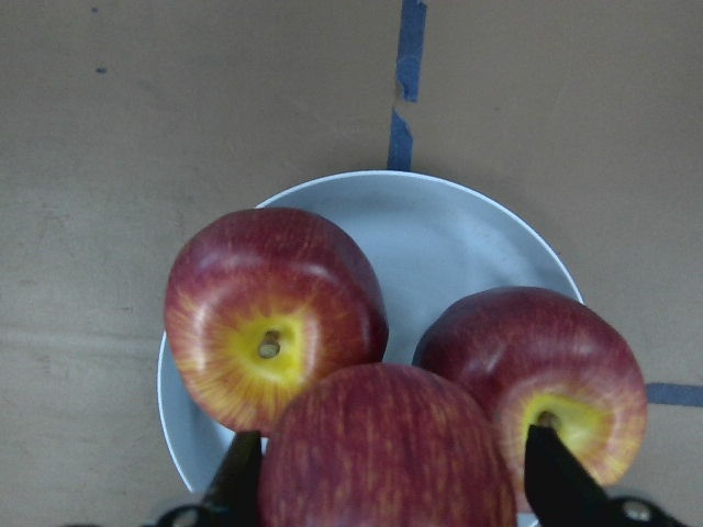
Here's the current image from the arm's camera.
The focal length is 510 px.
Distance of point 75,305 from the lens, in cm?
22.8 cm
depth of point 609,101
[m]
0.214 m
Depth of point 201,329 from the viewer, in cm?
15.5 cm
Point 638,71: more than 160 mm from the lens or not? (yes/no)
yes
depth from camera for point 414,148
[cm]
21.6 cm
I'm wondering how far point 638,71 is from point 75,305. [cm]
26.3 cm
